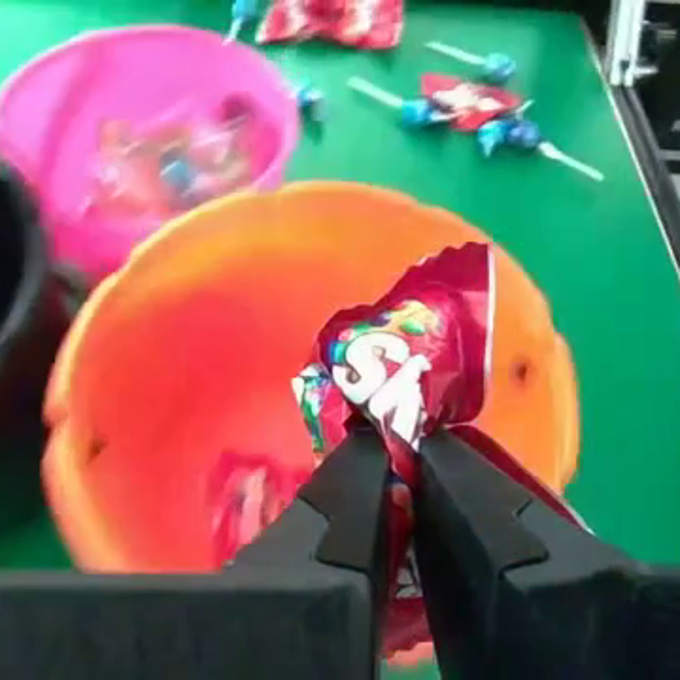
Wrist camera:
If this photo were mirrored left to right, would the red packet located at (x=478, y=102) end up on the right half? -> no
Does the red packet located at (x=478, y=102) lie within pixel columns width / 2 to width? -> yes
